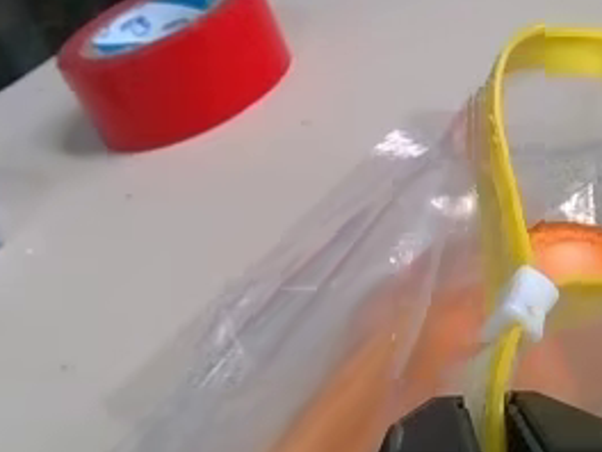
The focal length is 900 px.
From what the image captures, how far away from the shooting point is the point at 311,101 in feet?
1.40

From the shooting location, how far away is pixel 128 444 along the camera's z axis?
263mm

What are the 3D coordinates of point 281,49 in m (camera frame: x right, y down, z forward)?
(-0.008, -0.085, 0.468)

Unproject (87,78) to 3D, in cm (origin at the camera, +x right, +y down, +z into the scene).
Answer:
(-9.7, -6.6, 44.4)

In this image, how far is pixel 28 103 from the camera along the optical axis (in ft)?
1.93

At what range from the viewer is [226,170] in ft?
1.33

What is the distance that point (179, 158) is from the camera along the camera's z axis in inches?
17.10

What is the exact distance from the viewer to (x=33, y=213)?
0.45 metres

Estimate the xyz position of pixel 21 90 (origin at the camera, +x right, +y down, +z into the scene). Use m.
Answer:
(-0.178, -0.085, 0.625)

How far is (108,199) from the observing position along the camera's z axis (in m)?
0.43

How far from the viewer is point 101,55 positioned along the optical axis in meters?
0.45

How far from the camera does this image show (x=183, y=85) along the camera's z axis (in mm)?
435
